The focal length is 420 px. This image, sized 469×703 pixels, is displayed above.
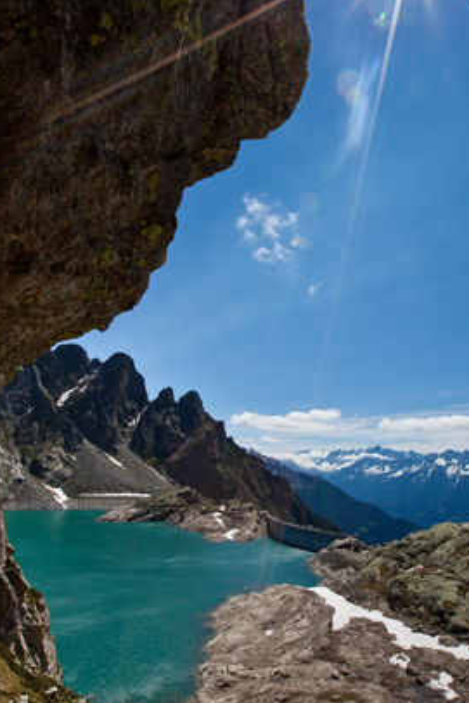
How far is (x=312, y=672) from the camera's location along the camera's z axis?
3756 centimetres

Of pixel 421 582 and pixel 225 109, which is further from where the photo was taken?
pixel 421 582

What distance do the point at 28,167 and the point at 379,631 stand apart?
5668 centimetres

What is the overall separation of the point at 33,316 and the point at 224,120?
40.8 ft

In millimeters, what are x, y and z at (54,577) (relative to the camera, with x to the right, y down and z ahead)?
(-33361, 42580, 82181)

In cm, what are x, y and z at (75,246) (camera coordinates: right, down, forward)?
(-481, -323, 1335)

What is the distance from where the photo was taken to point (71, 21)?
9.70 meters

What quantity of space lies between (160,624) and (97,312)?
178 feet

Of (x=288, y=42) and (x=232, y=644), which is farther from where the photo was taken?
(x=232, y=644)

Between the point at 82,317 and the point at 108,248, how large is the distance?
328 centimetres

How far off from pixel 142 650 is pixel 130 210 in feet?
165

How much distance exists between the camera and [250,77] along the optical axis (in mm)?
19016

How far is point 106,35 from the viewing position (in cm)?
1058

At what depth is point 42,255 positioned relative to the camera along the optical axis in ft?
41.7

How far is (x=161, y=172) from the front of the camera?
15981 millimetres

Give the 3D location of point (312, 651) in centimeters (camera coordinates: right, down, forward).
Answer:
(822, 3086, 4227)

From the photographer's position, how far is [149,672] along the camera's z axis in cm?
4165

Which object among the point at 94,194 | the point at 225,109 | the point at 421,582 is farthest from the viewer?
the point at 421,582

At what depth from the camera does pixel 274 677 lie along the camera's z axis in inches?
1474

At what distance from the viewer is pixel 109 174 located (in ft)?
43.1

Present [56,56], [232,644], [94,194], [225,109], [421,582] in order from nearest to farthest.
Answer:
[56,56] → [94,194] → [225,109] → [232,644] → [421,582]

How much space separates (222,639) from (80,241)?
168 feet

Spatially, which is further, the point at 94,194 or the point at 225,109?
the point at 225,109
